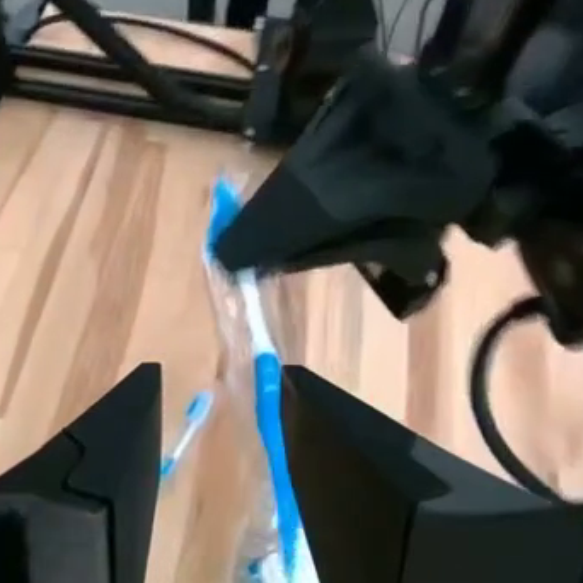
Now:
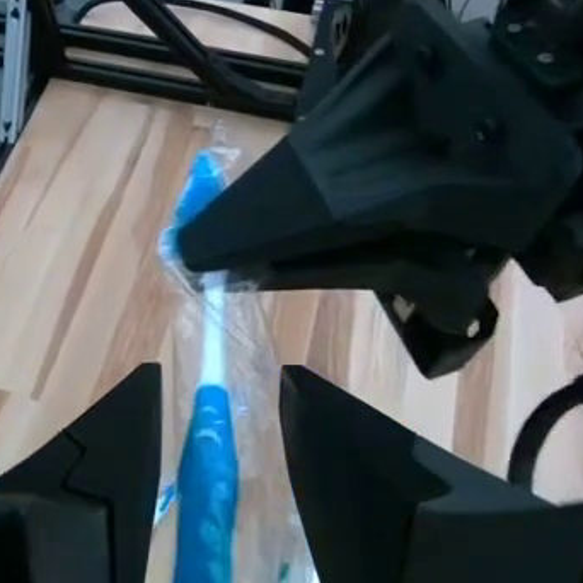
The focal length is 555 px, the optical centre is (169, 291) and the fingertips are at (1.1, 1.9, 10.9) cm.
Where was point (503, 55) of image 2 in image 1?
[432, 92]
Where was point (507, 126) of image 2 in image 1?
[443, 143]
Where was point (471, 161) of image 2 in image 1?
[421, 164]
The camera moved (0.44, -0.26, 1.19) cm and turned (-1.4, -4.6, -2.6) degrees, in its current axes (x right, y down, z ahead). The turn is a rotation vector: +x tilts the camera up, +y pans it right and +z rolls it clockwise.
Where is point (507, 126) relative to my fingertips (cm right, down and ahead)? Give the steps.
Same point in image 1: (443, 143)
Lens distortion: too large to triangulate
Depth by eye ≈ 11.6 cm
Right of the camera = (x − centre x) × depth ÷ focal length = (507 − 169) × 11.6 ÷ 555 = 7.1 cm
Down from the camera = (y − centre y) × depth ÷ focal length = (126 − 291) × 11.6 ÷ 555 = -3.4 cm
Offset = (right, down, depth) − fingertips = (7.1, -3.4, 11.6) − (1.1, 1.9, 10.9) = (6.0, -5.3, 0.7) cm
Between the fingers? no
